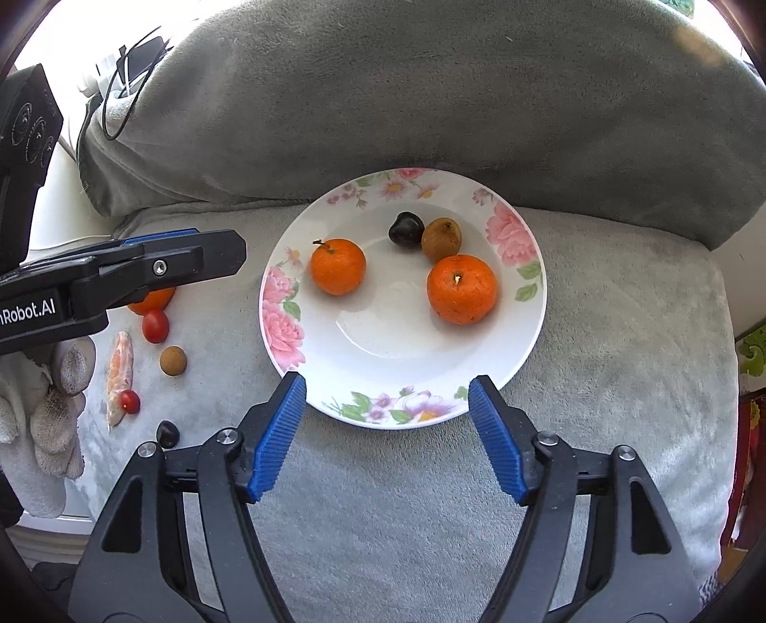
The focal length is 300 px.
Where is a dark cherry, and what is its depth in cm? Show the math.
Position in the image: (405, 232)
Edge pixels: (401, 246), (412, 213)
Apparent size = √((412 - 401)² + (246 - 213)²) = 35 px
Actual size ≈ 2.4 cm
Depth = focal length · actual size / apparent size = 300 · 2.4 / 35 = 20.6 cm
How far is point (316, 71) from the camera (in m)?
0.130
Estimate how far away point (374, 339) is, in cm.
18.5
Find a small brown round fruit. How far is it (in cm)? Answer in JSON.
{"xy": [174, 358], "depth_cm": 19.7}
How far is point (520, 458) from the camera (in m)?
0.065
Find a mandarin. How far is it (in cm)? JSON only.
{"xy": [461, 286], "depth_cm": 15.2}
